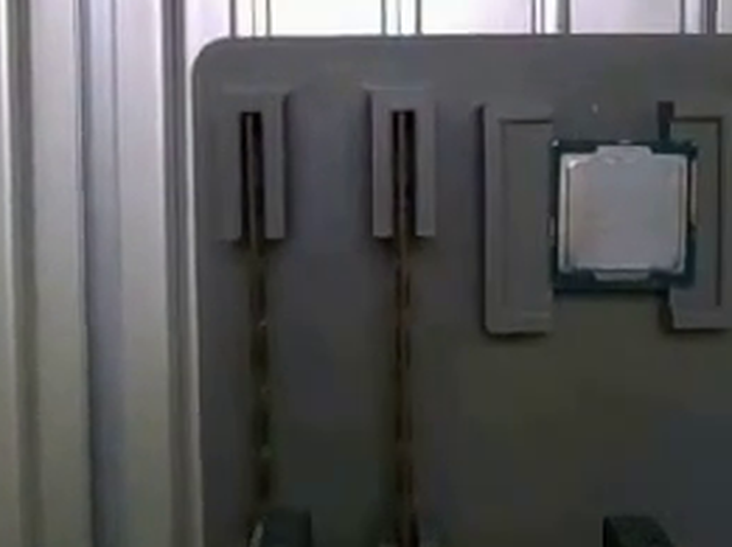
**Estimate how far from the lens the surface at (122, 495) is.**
298 mm

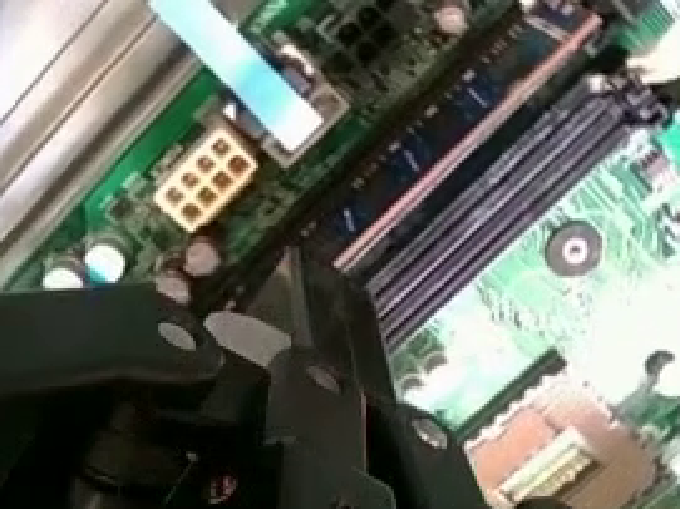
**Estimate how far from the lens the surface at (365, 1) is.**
189 mm

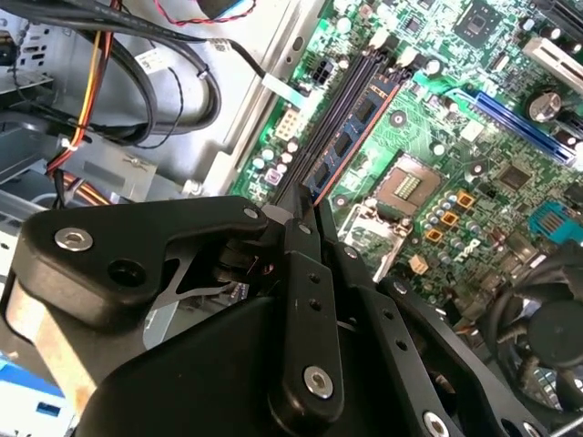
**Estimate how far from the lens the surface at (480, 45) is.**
229 mm

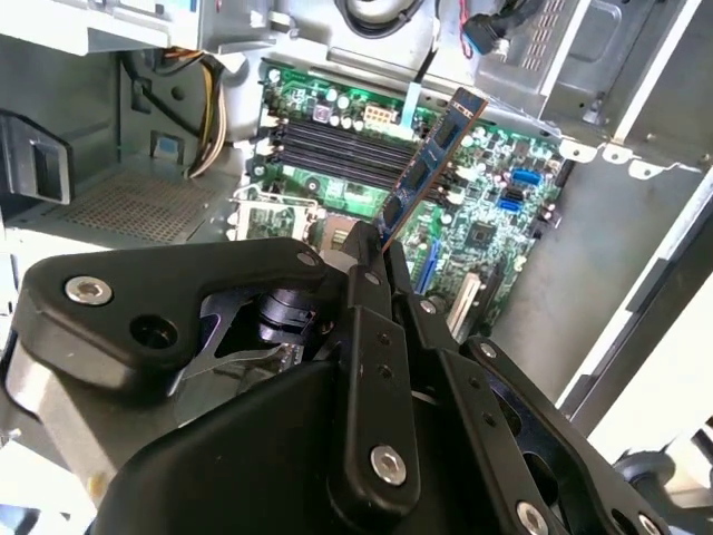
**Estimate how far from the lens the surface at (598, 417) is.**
258 mm

